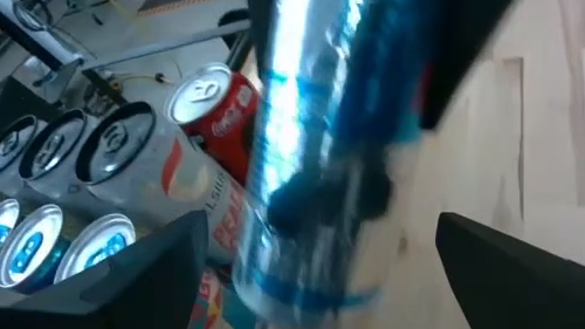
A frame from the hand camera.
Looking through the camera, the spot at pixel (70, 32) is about 3939mm away.
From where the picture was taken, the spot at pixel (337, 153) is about 96mm away.
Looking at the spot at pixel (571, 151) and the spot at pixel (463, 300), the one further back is the spot at pixel (571, 151).
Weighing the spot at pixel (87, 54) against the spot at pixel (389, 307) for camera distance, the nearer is the spot at pixel (389, 307).
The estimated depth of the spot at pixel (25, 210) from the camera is 252mm.
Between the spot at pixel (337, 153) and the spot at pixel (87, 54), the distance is 3743mm.
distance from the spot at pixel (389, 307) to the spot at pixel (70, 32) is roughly 4631mm
